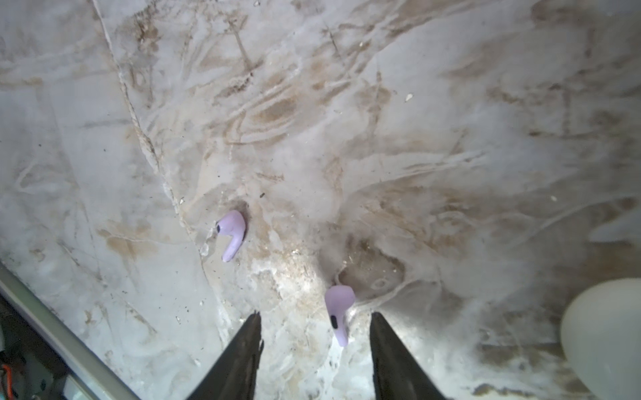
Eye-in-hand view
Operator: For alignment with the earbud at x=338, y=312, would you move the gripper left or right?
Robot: right
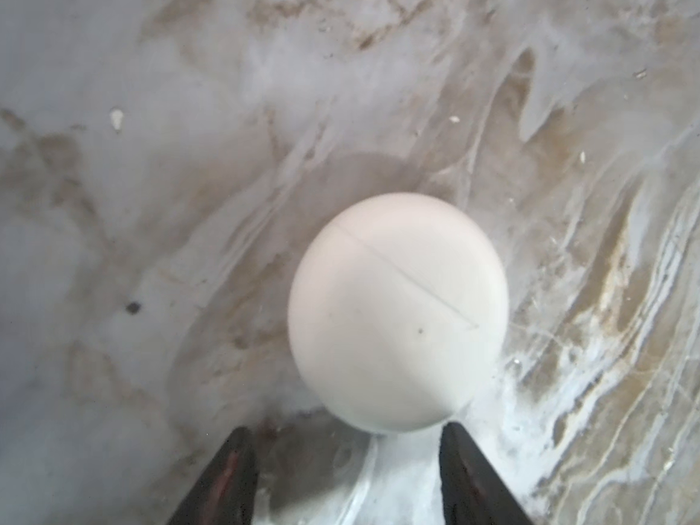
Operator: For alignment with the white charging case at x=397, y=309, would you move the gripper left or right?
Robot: right
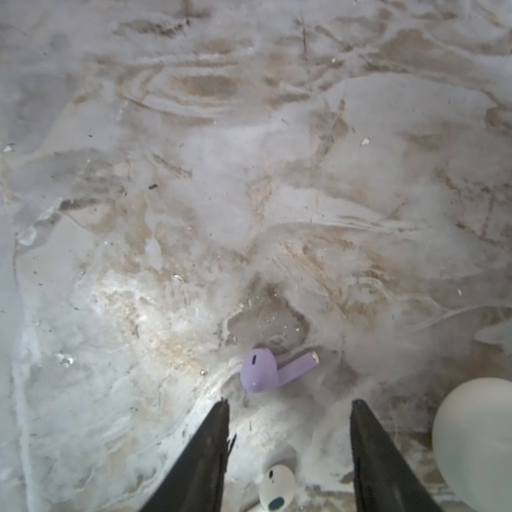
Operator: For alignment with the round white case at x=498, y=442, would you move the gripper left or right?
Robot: right
